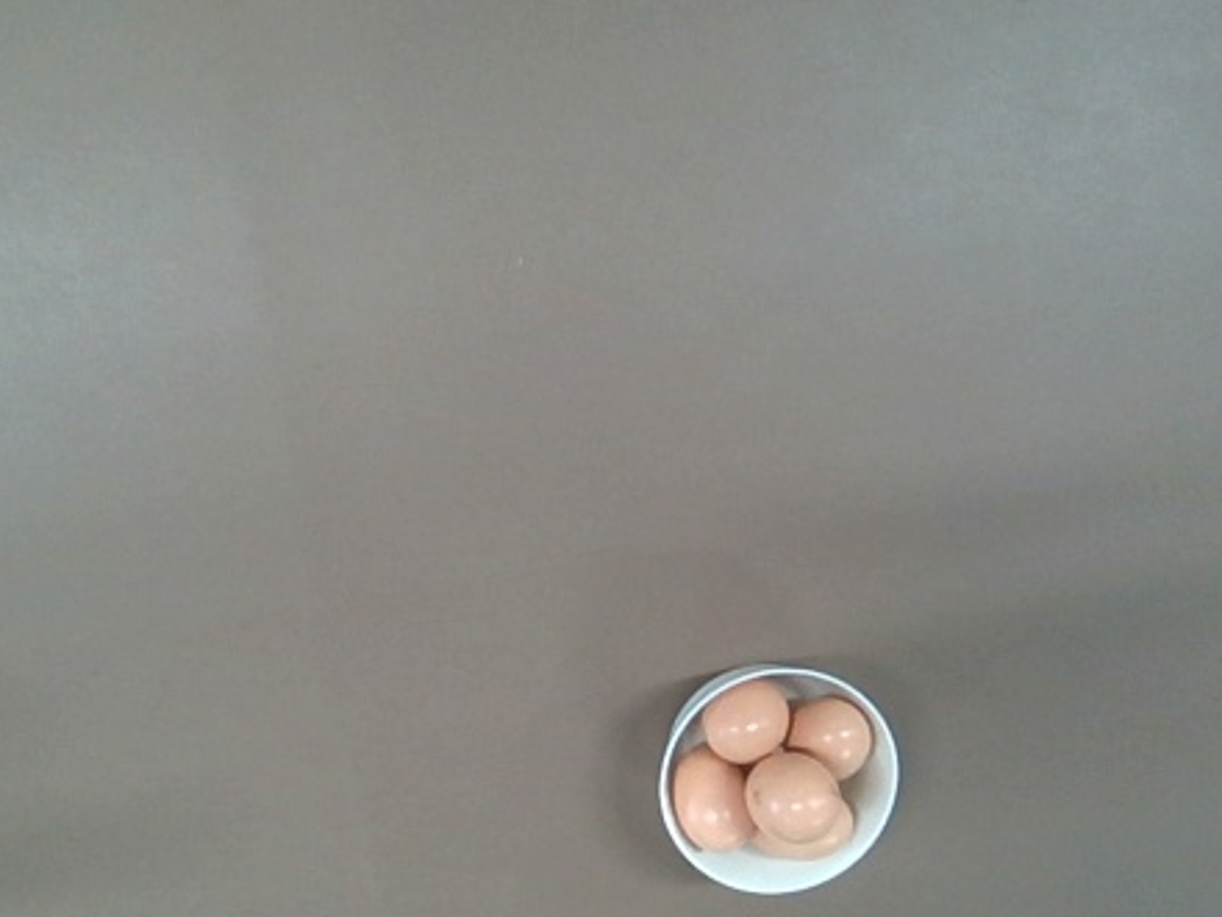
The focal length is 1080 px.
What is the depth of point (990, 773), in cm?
57.4
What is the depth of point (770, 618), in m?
0.556
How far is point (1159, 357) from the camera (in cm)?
53.6
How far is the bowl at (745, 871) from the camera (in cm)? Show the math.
Actual size ≈ 11.7 cm
Edge pixels: (659, 779), (898, 779)
Size in the image = 898 - 659 = 239 px
Distance from the camera = focal length · actual size / size in the image = 1080 · 11.7 / 239 = 52.9 cm
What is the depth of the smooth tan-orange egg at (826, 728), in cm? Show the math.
Actual size ≈ 4.0 cm
Edge pixels: (795, 708), (867, 756)
Size in the image = √((867 - 795)² + (756 - 708)²) = 87 px
Distance from the camera = focal length · actual size / size in the image = 1080 · 4.0 / 87 = 49.7 cm
